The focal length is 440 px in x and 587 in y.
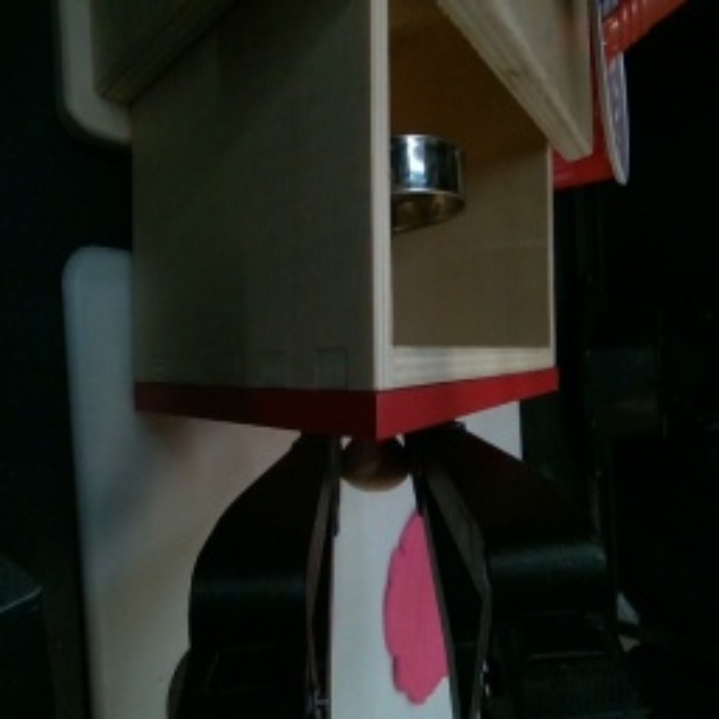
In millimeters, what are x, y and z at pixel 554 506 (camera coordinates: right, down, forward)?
(36, 20, 82)

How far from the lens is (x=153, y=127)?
0.115 metres

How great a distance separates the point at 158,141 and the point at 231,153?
31 millimetres

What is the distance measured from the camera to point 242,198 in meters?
0.095

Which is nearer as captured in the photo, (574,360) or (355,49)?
(355,49)

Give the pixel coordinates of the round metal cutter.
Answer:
(425, 178)

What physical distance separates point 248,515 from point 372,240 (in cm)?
4.7

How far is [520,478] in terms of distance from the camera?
0.092 m

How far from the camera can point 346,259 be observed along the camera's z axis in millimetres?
78

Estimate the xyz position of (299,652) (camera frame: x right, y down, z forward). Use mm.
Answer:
(-11, 36, 72)

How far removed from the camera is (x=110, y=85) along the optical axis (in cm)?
11.4

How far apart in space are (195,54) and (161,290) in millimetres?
44

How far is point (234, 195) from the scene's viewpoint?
97 millimetres

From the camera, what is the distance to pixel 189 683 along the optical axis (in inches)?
2.68

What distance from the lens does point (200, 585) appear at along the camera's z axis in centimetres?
7.1

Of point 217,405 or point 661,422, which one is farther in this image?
point 661,422

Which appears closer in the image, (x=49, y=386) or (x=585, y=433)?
(x=49, y=386)

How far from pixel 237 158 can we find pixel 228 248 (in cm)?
1.5
